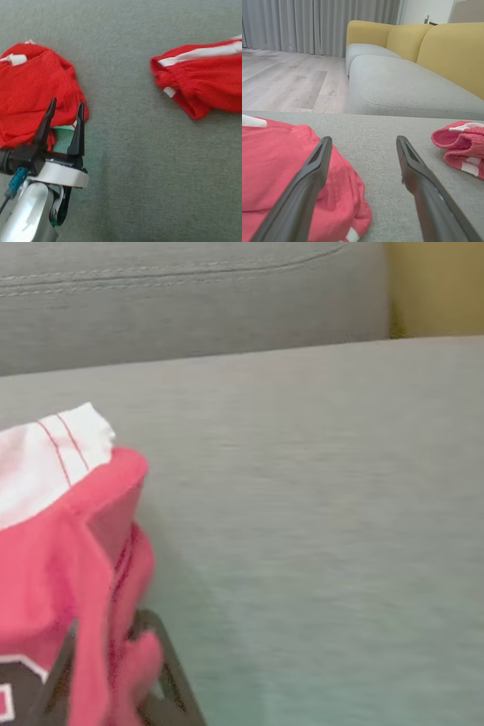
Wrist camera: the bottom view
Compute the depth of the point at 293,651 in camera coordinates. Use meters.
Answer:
0.143 meters
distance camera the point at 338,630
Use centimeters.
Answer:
14.9 centimeters
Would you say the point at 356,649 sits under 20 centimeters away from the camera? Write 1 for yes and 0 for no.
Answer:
1
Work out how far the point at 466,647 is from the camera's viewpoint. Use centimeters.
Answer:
15.3 centimeters
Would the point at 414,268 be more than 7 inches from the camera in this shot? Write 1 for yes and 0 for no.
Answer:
1
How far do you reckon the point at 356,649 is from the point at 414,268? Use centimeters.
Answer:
36.2 centimeters
